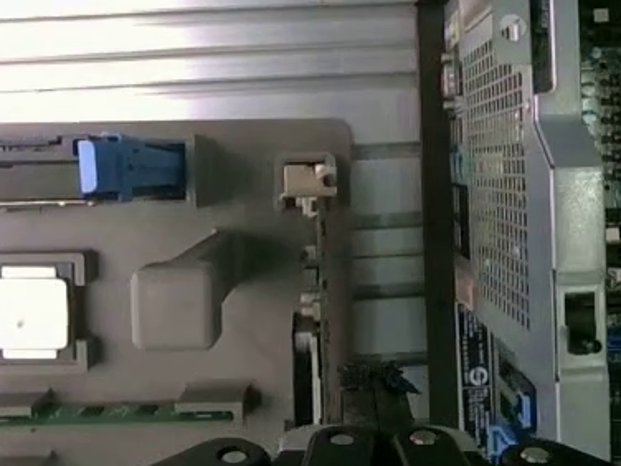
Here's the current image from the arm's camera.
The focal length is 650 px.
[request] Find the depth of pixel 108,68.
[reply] 365 millimeters
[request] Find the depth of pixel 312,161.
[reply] 320 millimeters
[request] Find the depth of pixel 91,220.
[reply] 366 millimeters
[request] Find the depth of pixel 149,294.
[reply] 227 millimeters
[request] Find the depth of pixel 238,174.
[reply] 363 millimeters
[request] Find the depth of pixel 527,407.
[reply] 227 millimeters
